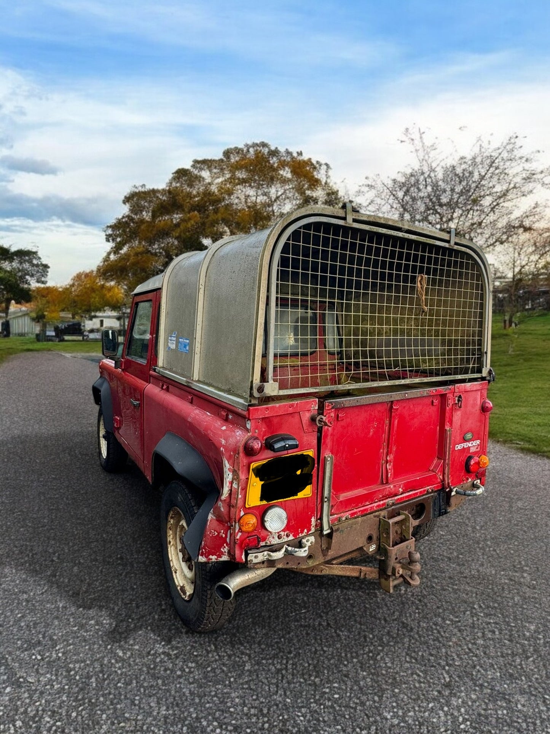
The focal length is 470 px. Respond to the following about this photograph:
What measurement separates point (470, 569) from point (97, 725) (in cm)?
276

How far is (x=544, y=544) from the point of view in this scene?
4.11m

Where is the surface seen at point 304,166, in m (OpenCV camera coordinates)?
(1.36, -9.32, 21.92)

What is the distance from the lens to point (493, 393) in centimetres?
1270

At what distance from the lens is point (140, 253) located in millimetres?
23109

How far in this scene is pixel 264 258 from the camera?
246 centimetres

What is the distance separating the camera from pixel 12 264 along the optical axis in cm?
4619

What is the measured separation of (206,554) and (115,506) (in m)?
2.59

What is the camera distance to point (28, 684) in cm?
249

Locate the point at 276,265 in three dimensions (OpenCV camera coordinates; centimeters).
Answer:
(1, -54, 249)

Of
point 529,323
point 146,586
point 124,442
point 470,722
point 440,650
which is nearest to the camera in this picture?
point 470,722

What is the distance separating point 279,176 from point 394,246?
19.9 m

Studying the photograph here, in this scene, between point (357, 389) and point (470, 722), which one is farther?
point (357, 389)

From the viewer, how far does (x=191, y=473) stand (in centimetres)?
279

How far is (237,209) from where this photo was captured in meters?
21.4

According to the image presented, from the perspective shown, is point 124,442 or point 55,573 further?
point 124,442

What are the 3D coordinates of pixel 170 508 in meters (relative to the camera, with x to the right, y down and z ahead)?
(-0.70, 0.95, 3.17)

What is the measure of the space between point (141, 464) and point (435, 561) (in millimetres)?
2540

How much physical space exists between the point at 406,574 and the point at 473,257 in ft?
7.21

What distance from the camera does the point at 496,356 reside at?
819 inches

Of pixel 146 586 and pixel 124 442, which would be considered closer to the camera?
pixel 146 586

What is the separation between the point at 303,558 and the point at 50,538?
257 centimetres

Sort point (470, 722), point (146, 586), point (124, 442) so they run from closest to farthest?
point (470, 722) → point (146, 586) → point (124, 442)
